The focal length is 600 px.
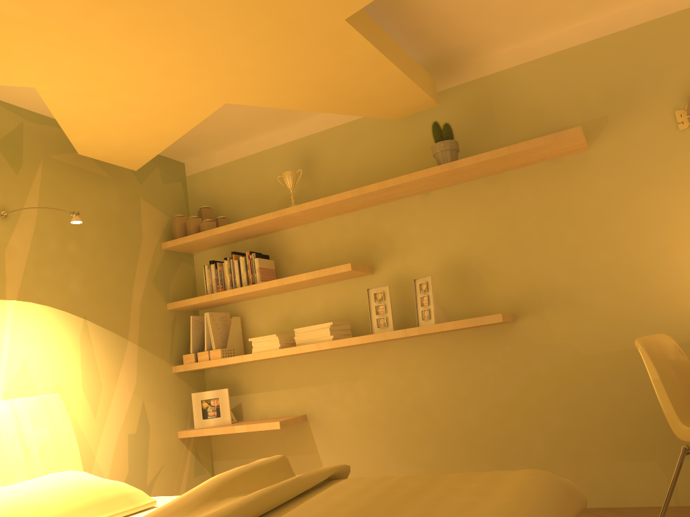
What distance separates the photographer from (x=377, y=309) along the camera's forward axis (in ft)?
10.9

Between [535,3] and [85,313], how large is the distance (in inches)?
111

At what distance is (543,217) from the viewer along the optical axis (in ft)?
10.2

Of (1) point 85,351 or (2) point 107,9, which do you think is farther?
(1) point 85,351

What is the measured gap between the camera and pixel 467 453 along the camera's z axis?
317 cm

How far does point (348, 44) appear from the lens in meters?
2.51

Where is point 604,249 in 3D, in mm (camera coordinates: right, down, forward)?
(1289, -45, 2966)

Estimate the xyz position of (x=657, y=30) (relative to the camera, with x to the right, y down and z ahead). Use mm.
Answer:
(1543, -1127, 2952)

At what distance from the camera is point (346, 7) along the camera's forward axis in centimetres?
225

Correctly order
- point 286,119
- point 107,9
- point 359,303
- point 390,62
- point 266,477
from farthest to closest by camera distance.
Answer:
point 286,119, point 359,303, point 390,62, point 266,477, point 107,9

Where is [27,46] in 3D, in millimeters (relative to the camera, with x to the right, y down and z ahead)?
(-1175, -788, 2216)

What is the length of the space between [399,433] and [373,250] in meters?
1.06

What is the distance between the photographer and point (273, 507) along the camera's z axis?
1.84 metres

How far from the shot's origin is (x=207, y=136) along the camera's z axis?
3873 mm

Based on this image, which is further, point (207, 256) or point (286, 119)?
point (207, 256)

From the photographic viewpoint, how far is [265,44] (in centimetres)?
243

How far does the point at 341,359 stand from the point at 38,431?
1.63 meters

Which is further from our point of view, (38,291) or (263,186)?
(263,186)

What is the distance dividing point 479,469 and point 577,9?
7.85 ft

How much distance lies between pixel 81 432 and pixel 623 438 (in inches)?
106

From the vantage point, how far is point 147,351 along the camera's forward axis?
3.60 m

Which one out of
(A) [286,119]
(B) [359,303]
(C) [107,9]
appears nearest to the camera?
(C) [107,9]

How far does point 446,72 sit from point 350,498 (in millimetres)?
2464
